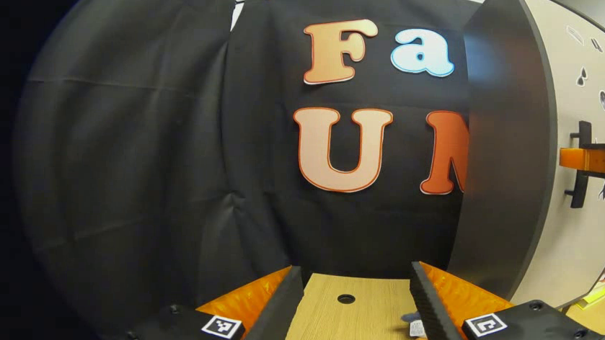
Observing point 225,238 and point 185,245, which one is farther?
point 225,238

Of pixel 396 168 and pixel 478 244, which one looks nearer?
pixel 478 244

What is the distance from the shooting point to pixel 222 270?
727mm

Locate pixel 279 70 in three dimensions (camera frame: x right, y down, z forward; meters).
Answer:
(-0.105, -0.426, 0.812)

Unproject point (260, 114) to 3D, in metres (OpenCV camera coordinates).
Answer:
(-0.162, -0.232, 0.830)

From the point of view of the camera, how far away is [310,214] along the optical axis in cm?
82.7

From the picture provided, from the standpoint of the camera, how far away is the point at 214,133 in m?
0.782

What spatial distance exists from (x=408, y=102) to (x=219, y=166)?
700 mm

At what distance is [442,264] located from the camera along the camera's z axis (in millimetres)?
669

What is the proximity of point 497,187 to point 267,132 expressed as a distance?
2.454 ft

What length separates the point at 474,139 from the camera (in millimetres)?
462

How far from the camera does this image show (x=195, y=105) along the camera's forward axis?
0.703 m

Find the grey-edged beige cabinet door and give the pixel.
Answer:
[580,140]

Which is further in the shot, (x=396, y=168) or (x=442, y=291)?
(x=396, y=168)

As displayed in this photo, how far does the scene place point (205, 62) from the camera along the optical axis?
726 millimetres

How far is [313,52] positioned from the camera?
768 millimetres

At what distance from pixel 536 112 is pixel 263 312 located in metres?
0.429

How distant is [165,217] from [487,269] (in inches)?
32.34
